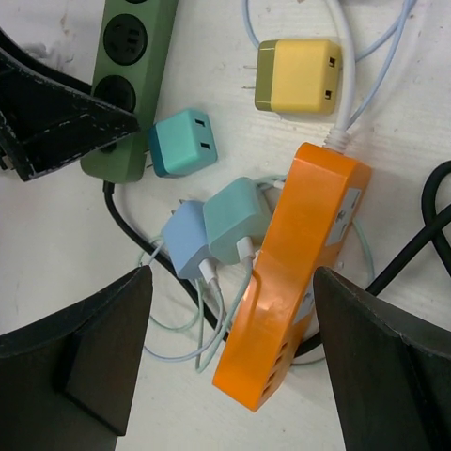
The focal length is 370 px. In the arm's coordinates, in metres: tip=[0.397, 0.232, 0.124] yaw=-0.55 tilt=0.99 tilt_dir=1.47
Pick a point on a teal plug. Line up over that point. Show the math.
Teal plug: at (238, 213)
Where the gripper would land: (292, 262)
Offset right in the image ≈ -0.039 m
Offset up in the image ≈ 0.027 m
Image right, in the arm's axes = (cos(yaw), sin(yaw)) = (cos(-0.55), sin(-0.55)) = (0.853, -0.523)
Image up, in the arm's axes = (-sin(yaw), cos(yaw)) = (0.523, 0.853)
Move = offset right * image right + offset up * image up = -0.039 * (0.853, -0.523) + 0.027 * (0.523, 0.853) = (-0.019, 0.043) m
Target = tip + move = (0.397, 0.232) + (-0.019, 0.043) = (0.378, 0.275) m
Distance to move = sqrt((-0.019)^2 + 0.043^2) = 0.047 m
Lined up before moving (within 0.02 m)? 0.047 >= 0.02, so no
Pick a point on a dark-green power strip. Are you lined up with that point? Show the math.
Dark-green power strip: at (137, 25)
Where the gripper would land: (292, 262)
Offset right in the image ≈ -0.132 m
Offset up in the image ≈ 0.170 m
Image right, in the arm's axes = (cos(yaw), sin(yaw)) = (cos(-0.55), sin(-0.55)) = (0.853, -0.523)
Image up, in the arm's axes = (-sin(yaw), cos(yaw)) = (0.523, 0.853)
Move = offset right * image right + offset up * image up = -0.132 * (0.853, -0.523) + 0.170 * (0.523, 0.853) = (-0.024, 0.214) m
Target = tip + move = (0.397, 0.232) + (-0.024, 0.214) = (0.373, 0.446) m
Distance to move = sqrt((-0.024)^2 + 0.214^2) = 0.215 m
Lined up (within 0.02 m)? 0.215 >= 0.02, so no
